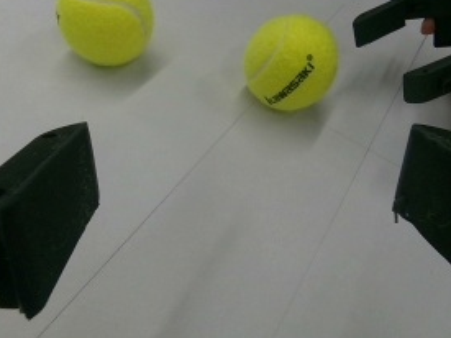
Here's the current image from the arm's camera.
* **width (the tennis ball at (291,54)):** 6.2 centimetres
